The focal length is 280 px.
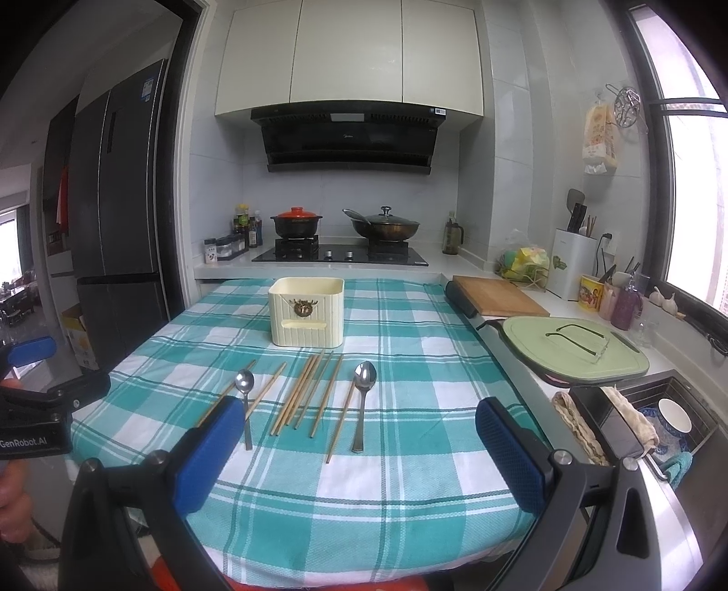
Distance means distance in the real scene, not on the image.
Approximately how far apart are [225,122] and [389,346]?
4.463 feet

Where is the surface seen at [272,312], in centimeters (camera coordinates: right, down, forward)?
(-18.4, -0.5, 57.5)

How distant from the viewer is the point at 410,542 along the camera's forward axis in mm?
222

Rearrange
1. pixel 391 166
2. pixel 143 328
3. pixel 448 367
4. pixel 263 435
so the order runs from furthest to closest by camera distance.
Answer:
1. pixel 391 166
2. pixel 143 328
3. pixel 448 367
4. pixel 263 435

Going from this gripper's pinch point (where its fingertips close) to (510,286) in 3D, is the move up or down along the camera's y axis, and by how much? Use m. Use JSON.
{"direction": "up", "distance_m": 0.132}

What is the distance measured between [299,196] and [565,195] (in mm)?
1339

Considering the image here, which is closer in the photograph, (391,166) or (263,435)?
(263,435)

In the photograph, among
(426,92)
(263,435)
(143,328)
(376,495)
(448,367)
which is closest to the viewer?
(376,495)

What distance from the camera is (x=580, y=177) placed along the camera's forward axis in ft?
2.461

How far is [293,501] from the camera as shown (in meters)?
0.266

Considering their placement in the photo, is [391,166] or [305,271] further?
[391,166]

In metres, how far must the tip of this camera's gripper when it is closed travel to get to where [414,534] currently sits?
0.235

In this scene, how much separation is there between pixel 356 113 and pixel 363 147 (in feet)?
0.703

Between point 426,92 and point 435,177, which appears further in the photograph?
point 435,177

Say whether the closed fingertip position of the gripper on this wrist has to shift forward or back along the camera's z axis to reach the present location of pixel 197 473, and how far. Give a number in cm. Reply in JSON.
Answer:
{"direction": "back", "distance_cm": 6.2}

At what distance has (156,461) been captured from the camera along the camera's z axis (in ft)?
0.199

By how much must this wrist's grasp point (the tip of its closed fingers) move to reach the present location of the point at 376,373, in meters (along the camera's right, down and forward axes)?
(0.030, 0.071, 0.375)

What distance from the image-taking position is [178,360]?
0.513 meters

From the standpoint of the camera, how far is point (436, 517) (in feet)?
0.815

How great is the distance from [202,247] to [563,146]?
62.44 inches

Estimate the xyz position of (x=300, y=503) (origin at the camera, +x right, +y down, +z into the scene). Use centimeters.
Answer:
(-6.8, 21.8, 26.3)

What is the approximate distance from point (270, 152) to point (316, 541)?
1537 mm

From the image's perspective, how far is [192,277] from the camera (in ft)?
3.361

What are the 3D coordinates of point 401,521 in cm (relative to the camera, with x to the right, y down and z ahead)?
(4.7, 23.0, 24.7)

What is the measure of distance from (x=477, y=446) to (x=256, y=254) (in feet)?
4.045

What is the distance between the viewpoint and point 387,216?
122.6 cm

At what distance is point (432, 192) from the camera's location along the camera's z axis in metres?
1.435
